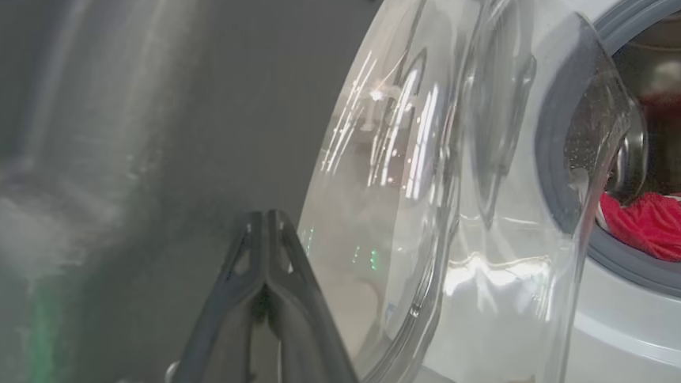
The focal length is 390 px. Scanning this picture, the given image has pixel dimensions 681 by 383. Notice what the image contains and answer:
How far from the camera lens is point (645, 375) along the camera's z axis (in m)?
0.51

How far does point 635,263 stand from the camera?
48.6cm

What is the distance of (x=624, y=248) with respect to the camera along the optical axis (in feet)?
1.63

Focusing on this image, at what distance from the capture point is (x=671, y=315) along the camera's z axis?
1.600 feet

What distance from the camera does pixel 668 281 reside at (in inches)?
18.74

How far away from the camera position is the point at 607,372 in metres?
0.53

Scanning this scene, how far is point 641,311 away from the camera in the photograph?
501mm

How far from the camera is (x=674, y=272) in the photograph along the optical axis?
1.548 ft

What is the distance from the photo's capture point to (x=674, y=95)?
0.70 m
